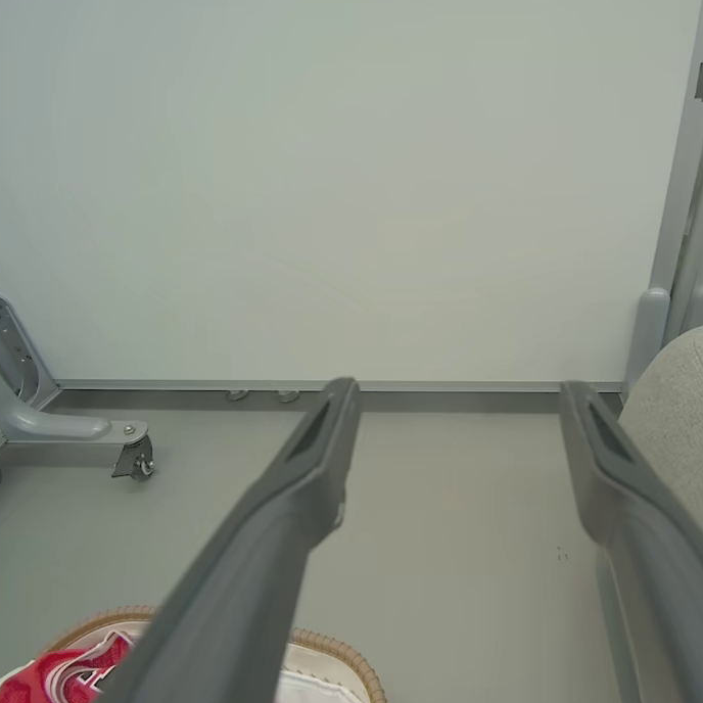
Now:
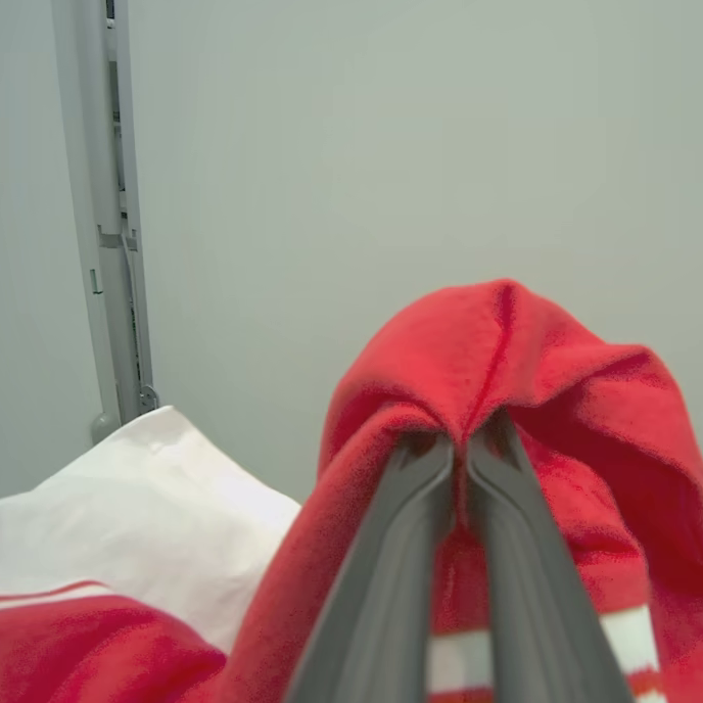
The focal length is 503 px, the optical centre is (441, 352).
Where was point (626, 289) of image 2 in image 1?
[472, 25]
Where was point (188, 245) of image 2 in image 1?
out of view
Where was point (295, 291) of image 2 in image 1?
[112, 129]
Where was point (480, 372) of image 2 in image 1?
moved
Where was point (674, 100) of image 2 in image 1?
out of view
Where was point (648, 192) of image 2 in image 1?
out of view
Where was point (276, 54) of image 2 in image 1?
out of view
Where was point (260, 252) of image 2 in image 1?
[53, 92]
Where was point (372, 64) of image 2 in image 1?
out of view
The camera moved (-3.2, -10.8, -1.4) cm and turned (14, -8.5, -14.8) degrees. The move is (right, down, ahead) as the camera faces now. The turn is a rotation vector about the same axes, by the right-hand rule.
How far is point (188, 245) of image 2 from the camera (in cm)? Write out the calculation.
In image 1: out of view, so can't triangulate
Depth by eye ≈ 75.4 cm
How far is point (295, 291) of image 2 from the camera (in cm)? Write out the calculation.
In image 1: (112, 129)
Lens distortion: too large to triangulate
Depth by eye ≈ 72.2 cm
